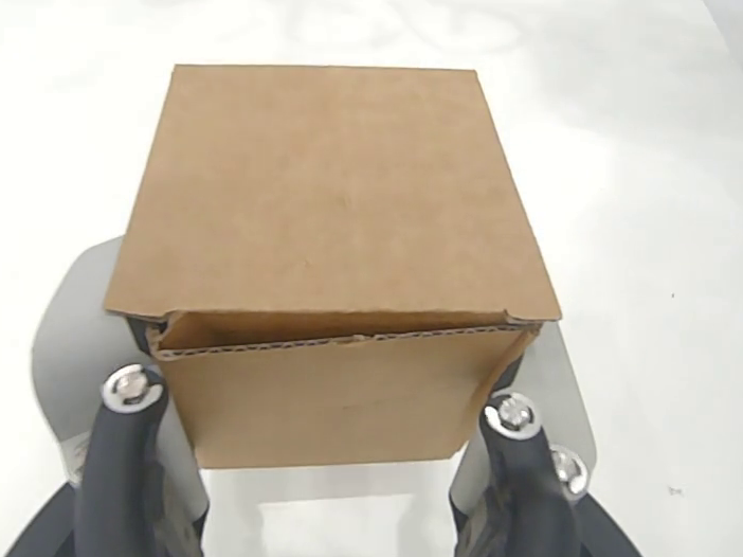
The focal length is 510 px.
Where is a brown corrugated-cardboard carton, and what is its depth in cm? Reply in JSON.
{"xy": [333, 262], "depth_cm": 9.9}
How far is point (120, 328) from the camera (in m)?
0.10
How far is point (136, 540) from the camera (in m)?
0.07
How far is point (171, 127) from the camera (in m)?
0.12
